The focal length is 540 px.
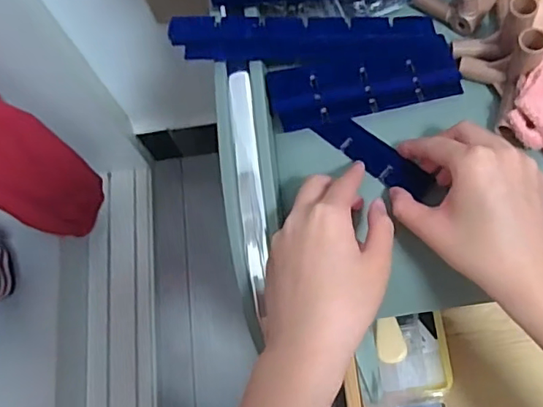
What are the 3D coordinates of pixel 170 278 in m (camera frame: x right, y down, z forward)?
(-0.152, 0.119, 0.867)

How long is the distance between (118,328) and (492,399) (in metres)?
0.565

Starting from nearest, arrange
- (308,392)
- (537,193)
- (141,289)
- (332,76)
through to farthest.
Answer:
(308,392), (537,193), (332,76), (141,289)

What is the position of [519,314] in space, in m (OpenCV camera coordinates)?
(0.139, 0.062, 0.283)

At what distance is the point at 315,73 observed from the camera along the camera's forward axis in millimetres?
391

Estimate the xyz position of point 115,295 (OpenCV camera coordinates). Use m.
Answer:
(-0.231, 0.142, 0.855)

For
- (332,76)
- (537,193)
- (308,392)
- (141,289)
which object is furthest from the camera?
(141,289)

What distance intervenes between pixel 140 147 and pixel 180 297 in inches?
9.70

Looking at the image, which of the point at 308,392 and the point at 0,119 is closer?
the point at 308,392

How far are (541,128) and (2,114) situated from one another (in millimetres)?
585

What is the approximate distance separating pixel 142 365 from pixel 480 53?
25.13 inches

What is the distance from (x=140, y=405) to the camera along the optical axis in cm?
78.0

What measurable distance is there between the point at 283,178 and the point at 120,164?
60.1 cm

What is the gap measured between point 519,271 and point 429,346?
0.220 meters

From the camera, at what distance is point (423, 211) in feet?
1.077

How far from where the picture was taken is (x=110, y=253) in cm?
88.2

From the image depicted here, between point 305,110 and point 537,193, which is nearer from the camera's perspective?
point 537,193

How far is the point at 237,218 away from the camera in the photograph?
1.204 ft

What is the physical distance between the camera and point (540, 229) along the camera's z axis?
29.4 centimetres

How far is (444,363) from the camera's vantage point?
1.571 ft

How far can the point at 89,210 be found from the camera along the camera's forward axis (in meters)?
0.822

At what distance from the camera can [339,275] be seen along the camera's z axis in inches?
11.25

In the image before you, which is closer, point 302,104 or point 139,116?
point 302,104
